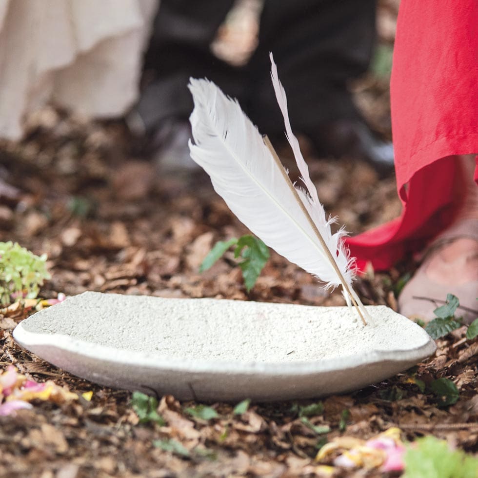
Any idea how far the feather quill shaft at (263, 188) is from the dark leather shoe at (353, 144), in millimetres?
848
What's farther from the viewpoint: the shallow concrete dish or pixel (151, 178)?
pixel (151, 178)
how far is it pixel (151, 178) to pixel (475, 224)
I need it in millimetres.
659
